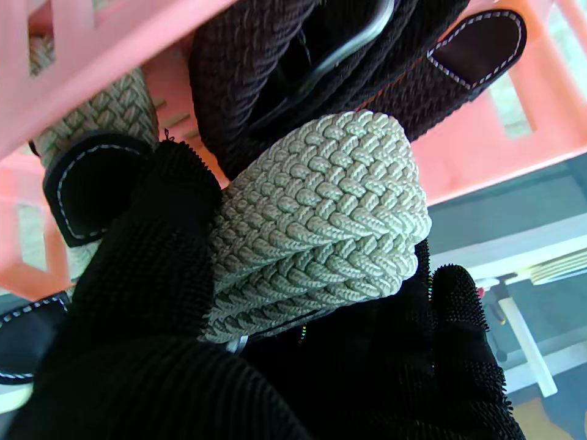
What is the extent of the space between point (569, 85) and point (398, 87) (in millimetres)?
71

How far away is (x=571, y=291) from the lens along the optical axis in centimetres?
44.8

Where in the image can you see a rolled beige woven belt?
[313,214]

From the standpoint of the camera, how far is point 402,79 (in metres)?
0.141

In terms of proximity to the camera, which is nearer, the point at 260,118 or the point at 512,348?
the point at 260,118

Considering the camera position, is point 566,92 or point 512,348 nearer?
point 566,92

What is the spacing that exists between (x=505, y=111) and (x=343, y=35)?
0.101 meters

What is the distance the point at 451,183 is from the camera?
0.493ft

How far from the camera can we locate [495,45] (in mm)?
132

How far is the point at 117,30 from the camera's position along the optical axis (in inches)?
2.75

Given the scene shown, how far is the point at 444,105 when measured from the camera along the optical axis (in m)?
0.138

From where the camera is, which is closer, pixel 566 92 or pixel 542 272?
pixel 566 92

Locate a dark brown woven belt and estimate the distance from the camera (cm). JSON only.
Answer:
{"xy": [301, 55], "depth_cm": 10.9}

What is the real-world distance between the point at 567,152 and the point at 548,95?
27 mm

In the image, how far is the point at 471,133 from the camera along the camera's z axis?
0.151 m

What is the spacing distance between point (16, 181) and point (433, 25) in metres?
0.207

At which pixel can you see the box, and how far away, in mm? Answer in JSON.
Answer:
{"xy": [485, 152], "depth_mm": 148}

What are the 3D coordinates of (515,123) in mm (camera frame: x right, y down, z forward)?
(103, -45, 148)

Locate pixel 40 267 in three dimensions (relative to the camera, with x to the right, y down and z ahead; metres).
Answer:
(-0.133, 0.026, 0.184)

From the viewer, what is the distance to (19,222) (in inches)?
7.04
